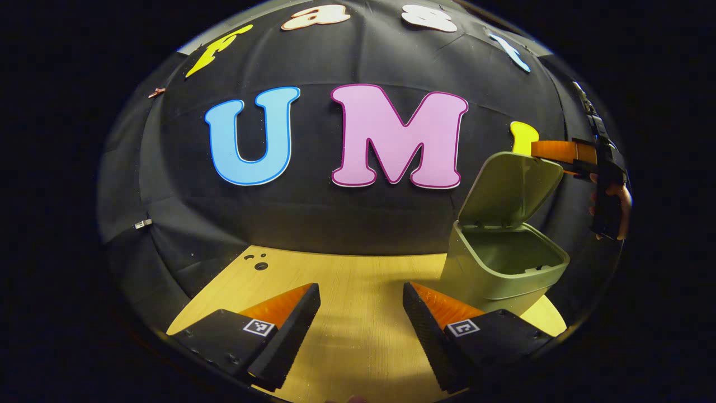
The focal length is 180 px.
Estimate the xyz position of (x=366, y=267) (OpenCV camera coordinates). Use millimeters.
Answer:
(27, 234, 577)

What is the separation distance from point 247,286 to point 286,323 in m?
0.516

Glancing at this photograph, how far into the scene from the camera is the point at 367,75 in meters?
0.332

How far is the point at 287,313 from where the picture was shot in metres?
0.089

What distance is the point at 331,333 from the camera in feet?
1.022

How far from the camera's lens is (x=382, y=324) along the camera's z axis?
0.340 metres

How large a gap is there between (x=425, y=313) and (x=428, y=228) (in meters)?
0.479

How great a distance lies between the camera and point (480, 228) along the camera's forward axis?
0.301 m

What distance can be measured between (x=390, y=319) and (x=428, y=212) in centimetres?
35.7

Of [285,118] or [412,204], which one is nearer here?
[285,118]

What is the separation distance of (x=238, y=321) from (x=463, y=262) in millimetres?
293

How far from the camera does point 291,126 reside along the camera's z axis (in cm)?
38.8

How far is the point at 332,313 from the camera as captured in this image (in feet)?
1.239

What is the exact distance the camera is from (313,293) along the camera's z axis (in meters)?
0.125

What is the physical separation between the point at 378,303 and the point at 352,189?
0.356 meters

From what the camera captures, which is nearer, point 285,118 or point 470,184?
point 285,118

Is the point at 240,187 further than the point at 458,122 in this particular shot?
Yes

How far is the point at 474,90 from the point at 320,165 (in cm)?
51.1

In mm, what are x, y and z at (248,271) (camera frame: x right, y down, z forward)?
(-385, 260, 506)

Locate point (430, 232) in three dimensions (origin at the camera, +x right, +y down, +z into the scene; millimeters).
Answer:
(233, 95, 538)

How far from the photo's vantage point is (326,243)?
56.2cm
